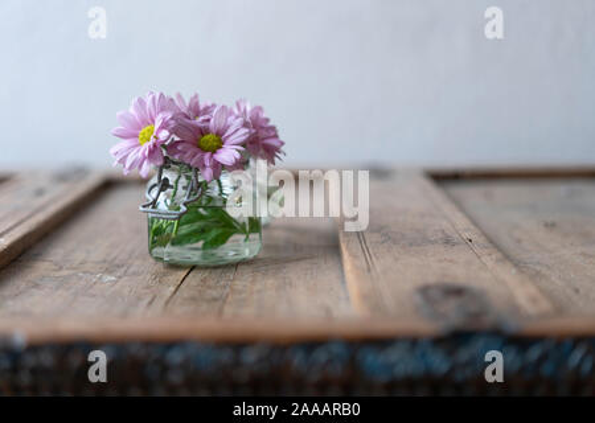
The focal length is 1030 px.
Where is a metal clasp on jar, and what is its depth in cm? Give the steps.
Position in the image: (163, 188)
Edge pixels: (140, 210), (197, 177)
Apparent size = sqrt((197 - 140)**2 + (210 - 177)**2) = 66 px
Actual size ~ 3.6 cm
Distance = focal length * actual size / apparent size = 1030 * 3.6 / 66 = 56.2 cm
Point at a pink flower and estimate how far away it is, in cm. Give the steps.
Position in the image: (143, 132)
Edge pixels: (126, 173), (160, 93)
Apparent size = sqrt((160 - 126)**2 + (173 - 93)**2) = 87 px
Actual size ~ 4.8 cm
Distance = focal length * actual size / apparent size = 1030 * 4.8 / 87 = 56.8 cm
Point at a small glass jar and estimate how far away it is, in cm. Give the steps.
Position in the image: (198, 221)
Edge pixels: (147, 189), (254, 255)
Apparent size = sqrt((254 - 147)**2 + (255 - 189)**2) = 126 px
Actual size ~ 7.1 cm
Distance = focal length * actual size / apparent size = 1030 * 7.1 / 126 = 58.0 cm
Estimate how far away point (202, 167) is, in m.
0.558
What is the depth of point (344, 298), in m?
0.527
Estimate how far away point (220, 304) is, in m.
0.519
